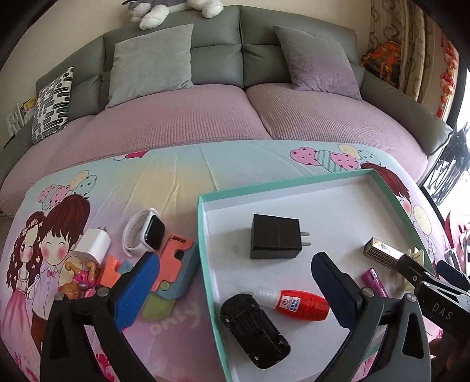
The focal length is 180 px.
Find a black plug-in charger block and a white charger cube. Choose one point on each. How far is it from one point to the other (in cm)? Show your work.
Black plug-in charger block: pixel (274, 240), depth ≈ 17.2 cm
White charger cube: pixel (94, 244), depth ≈ 17.0 cm
Gap across the image ≈ 21.3 cm
Depth gap = 17.2 - 17.0 = 0.2 cm
Distance = √(gap across the image² + depth gap²) = √(21.3² + 0.2²) = 21.3 cm
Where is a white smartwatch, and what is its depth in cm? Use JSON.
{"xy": [143, 231], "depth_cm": 18.1}
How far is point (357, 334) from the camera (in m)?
0.04
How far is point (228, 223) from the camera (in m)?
0.22
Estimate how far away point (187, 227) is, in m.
0.22
